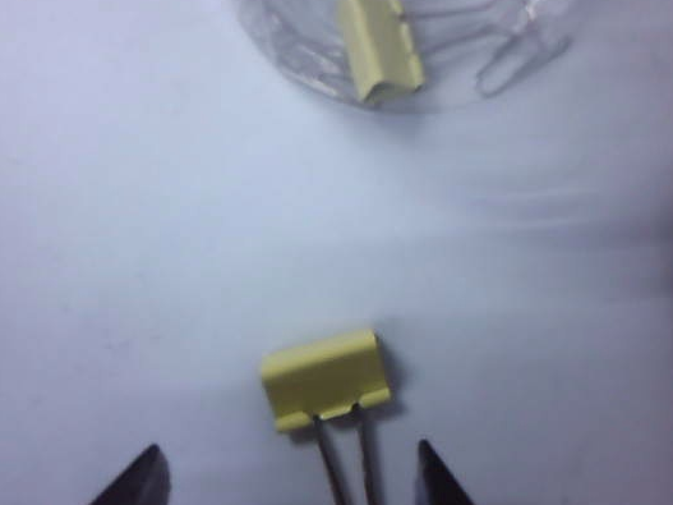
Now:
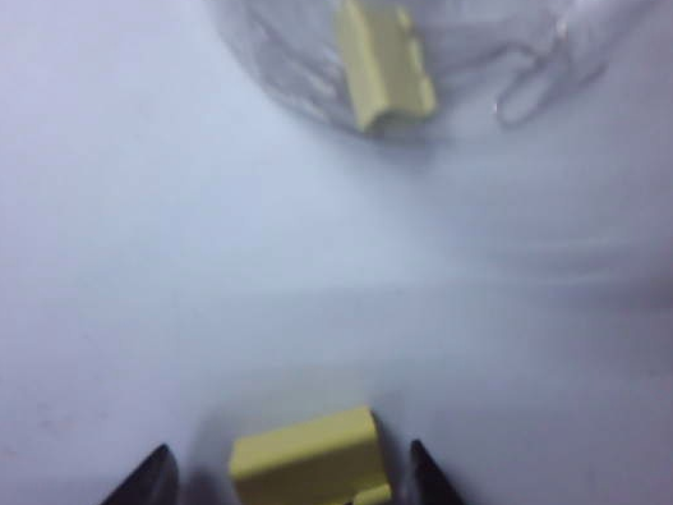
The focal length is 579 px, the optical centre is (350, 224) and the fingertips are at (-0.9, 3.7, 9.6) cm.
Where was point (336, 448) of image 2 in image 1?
[344, 355]
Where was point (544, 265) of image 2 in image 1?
[521, 212]
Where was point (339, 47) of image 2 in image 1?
[341, 32]
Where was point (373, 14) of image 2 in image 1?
[368, 3]
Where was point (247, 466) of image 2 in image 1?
[273, 369]
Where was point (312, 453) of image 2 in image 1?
[325, 359]
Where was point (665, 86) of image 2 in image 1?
[624, 59]
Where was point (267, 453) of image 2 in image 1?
[289, 360]
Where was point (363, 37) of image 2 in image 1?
[360, 22]
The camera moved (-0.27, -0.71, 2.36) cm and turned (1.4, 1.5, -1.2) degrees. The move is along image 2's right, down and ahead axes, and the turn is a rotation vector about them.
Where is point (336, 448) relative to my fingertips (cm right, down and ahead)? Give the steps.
Match in image 1: (344, 355)
Lens distortion: small
Without the rotation = (344, 355) rotated by (-1.4, -1.5, 1.2) degrees = (326, 370)
Shift in y = 370 - 448 = -78 px
Pixels from centre = 370 - 224 = 146 px
Depth = (focal length * move down - pixels from centre * move ahead) / shift = (579 * (-0.71) - 146 * 2.36) / (-78) = (-411.09 - 344.56) / (-78) = -755.65 / (-78) = 9.7 cm
Right of the camera = (x - centre x) * depth / focal length = (336 - 350) * 9.7 / 579 = -0.2 cm
Down from the camera = (y - centre y) * depth / focal length = (448 - 224) * 9.7 / 579 = 3.8 cm
Offset = (right, down, depth) - fingertips = (-0.2, 3.8, 9.7) - (-0.9, 3.7, 9.6) = (0.7, 0.1, 0.1) cm
Is that point where the fingertips would close? yes
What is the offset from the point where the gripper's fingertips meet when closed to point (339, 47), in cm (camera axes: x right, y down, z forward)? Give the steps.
Match in image 1: (341, 32)
Lens distortion: small
Without the rotation = (341, 32) rotated by (-1.4, -1.5, 1.2) degrees = (330, 47)
Shift in x = 330 - 339 = -9 px, too small to triangulate
Depth ~ 12.2 cm
Right of the camera = (x - centre x) * depth / focal length = (339 - 350) * 12.2 / 579 = -0.2 cm
Down from the camera = (y - centre y) * depth / focal length = (47 - 224) * 12.2 / 579 = -3.7 cm
Offset = (right, down, depth) - fingertips = (-0.2, -3.7, 12.2) - (-0.9, 3.7, 9.6) = (0.7, -7.4, 2.6) cm
Is that point where the fingertips would close? no
